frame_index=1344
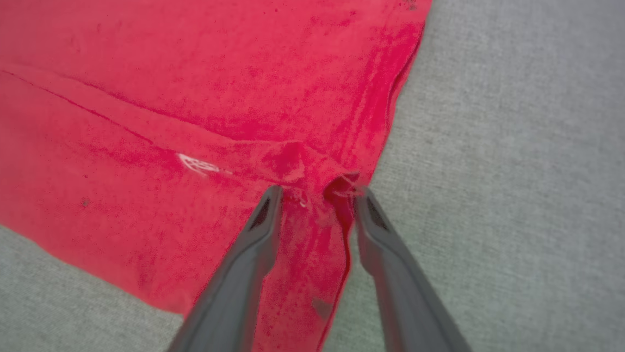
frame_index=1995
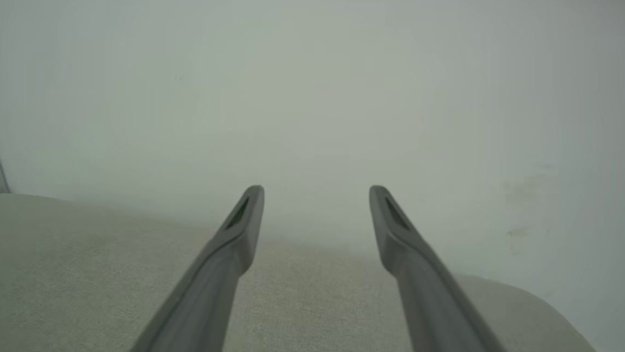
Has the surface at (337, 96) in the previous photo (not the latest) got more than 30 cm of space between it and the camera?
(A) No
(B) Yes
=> (A)
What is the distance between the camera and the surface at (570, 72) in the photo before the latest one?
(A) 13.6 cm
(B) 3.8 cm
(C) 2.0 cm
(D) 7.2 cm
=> (A)
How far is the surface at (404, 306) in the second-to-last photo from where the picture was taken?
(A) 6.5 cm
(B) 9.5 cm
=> (A)
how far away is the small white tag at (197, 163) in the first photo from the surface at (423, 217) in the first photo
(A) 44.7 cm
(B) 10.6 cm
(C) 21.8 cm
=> (B)
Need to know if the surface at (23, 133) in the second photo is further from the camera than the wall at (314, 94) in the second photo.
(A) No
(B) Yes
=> (B)
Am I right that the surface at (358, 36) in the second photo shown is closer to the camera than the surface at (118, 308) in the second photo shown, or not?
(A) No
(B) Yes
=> (A)
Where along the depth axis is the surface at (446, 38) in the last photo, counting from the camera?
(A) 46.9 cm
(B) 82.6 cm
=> (A)
